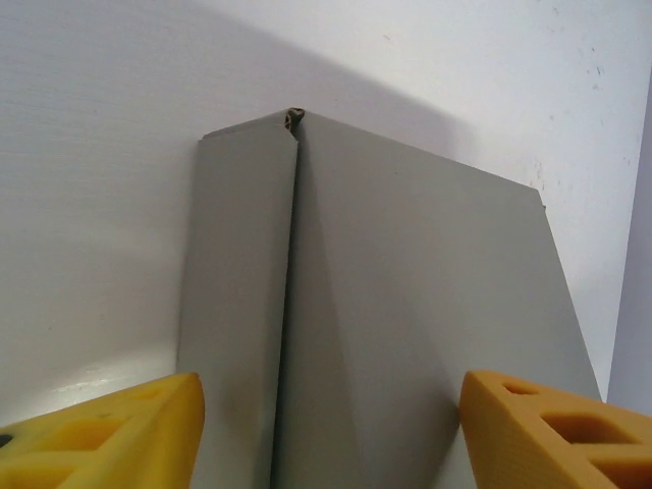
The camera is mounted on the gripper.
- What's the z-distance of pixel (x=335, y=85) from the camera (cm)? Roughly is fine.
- 15 cm
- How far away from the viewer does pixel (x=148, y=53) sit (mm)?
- 101 mm
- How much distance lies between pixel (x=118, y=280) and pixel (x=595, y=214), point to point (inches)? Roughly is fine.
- 18 in
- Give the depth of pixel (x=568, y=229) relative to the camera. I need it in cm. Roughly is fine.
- 36 cm
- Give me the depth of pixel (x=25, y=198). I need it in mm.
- 87 mm
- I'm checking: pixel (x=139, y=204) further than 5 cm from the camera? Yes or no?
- yes
